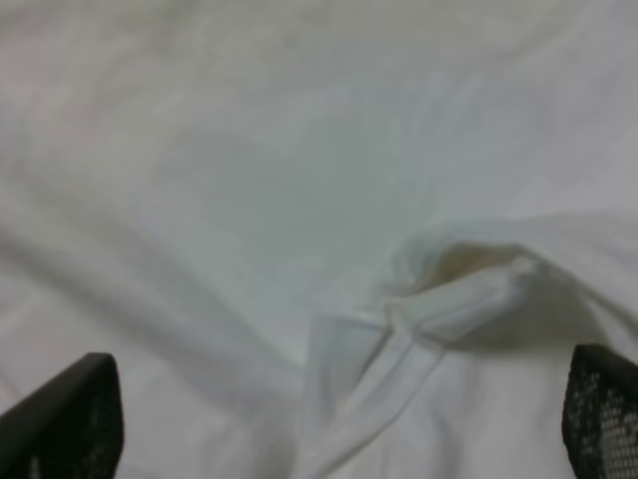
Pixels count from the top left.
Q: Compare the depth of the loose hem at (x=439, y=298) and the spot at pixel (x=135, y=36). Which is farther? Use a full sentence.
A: Between the loose hem at (x=439, y=298) and the spot at pixel (x=135, y=36), the one lying at greater depth is the spot at pixel (x=135, y=36).
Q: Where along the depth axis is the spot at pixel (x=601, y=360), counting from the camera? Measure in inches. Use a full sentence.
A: The distance from the camera to the spot at pixel (x=601, y=360) is 4.3 inches.
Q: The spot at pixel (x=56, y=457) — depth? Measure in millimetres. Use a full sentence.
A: The camera is separated from the spot at pixel (x=56, y=457) by 96 millimetres.
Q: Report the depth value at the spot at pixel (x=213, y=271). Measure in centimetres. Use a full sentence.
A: In camera coordinates, the spot at pixel (x=213, y=271) has a depth of 20.3 centimetres.
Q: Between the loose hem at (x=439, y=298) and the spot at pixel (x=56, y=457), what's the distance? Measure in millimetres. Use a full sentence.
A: In the real scene, the loose hem at (x=439, y=298) and the spot at pixel (x=56, y=457) are separated by 117 millimetres, point to point.
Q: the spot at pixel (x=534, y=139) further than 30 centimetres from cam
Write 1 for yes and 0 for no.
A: 0
